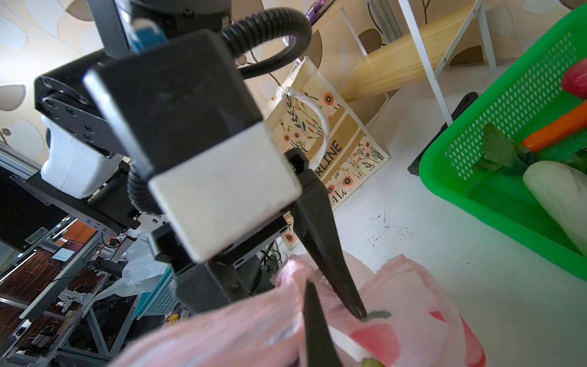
the point at (88, 105) camera depth: 14 cm
camera depth of the point at (379, 199): 48 cm
depth order the point at (305, 288) vs the point at (536, 279) - farther: the point at (536, 279)
